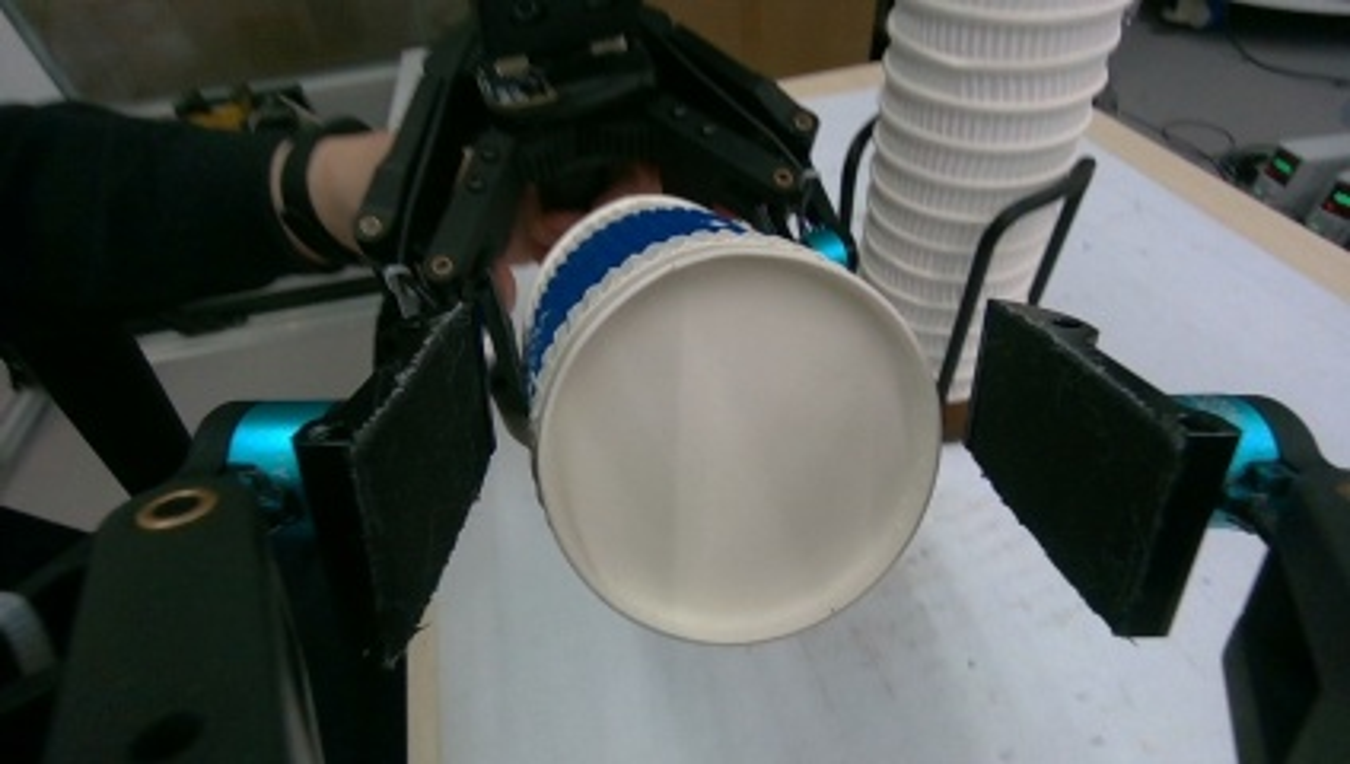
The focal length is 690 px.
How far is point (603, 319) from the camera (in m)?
0.088
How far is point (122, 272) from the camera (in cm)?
32.1
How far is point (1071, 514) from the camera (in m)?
0.086
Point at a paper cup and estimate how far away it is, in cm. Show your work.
Location: (737, 459)
Endpoints: (646, 622), (788, 243)
Size in the image = sqrt((788 - 646)^2 + (622 - 243)^2) = 405 px
Actual size ≈ 5.7 cm
Depth = focal length * actual size / size in the image = 690 * 5.7 / 405 = 9.7 cm
